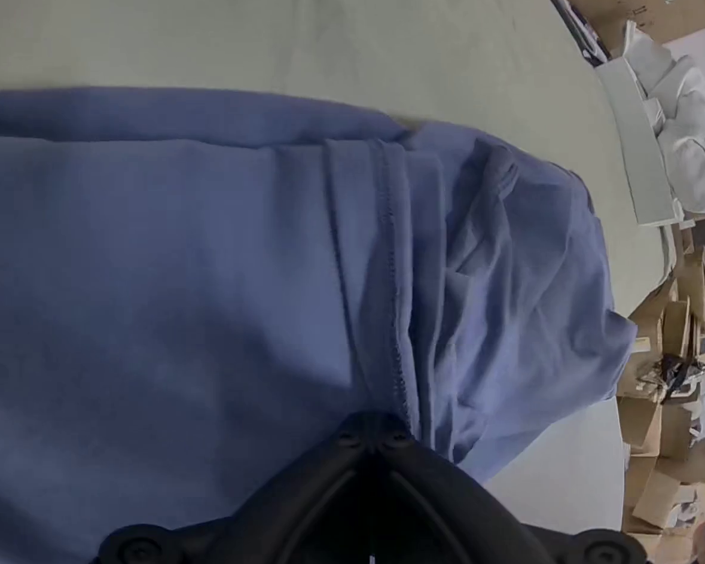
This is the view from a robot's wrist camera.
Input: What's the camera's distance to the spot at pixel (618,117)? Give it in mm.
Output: 381 mm.
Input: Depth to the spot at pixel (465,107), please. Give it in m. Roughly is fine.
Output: 0.18 m.
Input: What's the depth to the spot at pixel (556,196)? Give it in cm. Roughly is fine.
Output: 16 cm.
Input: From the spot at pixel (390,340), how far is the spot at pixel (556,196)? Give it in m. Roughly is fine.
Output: 0.14 m.
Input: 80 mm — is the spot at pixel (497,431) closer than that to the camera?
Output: No.
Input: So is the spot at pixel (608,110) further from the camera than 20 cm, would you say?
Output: Yes.
